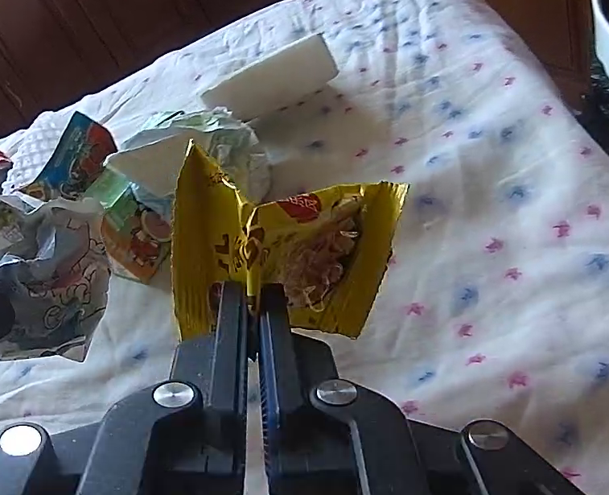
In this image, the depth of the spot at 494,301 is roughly 186 mm.
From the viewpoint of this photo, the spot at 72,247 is 175 mm away.
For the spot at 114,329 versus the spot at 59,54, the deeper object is the spot at 59,54.
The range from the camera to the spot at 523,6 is 736 mm.
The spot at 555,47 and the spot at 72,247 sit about 862 mm from each other.
